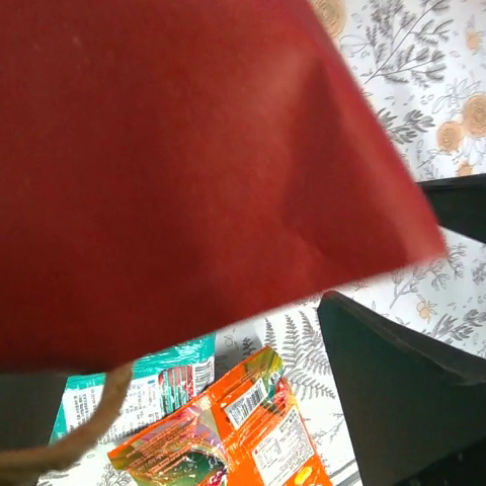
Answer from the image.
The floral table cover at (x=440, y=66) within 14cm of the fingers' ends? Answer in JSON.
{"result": false}
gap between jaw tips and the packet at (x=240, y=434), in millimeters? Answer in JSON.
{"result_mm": 177}
